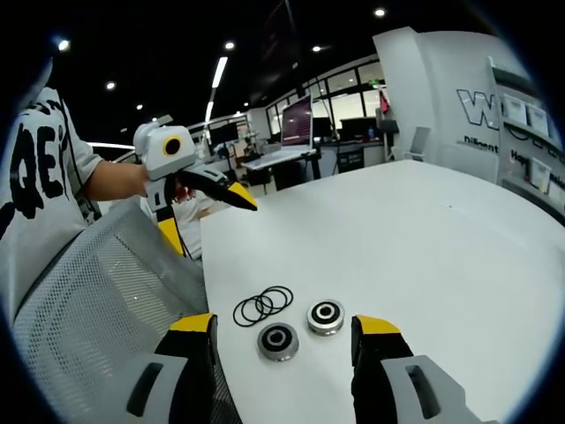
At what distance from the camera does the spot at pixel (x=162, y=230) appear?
8.3 inches
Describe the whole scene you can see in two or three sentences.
A large white table fills much of the view, holding two round metal parts and a few thin black rings near my yellow-tipped fingers. On the left, a person in a white shirt with black lettering holds a similar gripper beside a grey mesh surface. Behind the table is an office-like room with a laptop, desks, windows, ceiling lights and a wall shelf on the right.
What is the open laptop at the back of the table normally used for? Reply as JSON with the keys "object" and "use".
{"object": "laptop", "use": "running computer programs, typing and viewing information"}
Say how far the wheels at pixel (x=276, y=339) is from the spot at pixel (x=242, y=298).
3.9 inches
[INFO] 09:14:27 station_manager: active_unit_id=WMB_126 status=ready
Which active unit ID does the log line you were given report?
The active unit ID is WMB_126.
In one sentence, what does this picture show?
It shows a white table with two round metal parts and some thin black rings on it, with my gripper's fingers in front and a person holding another gripper to the left.
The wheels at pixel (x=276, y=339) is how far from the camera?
6.4 inches
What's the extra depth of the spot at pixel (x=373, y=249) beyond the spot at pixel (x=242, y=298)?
1.6 inches
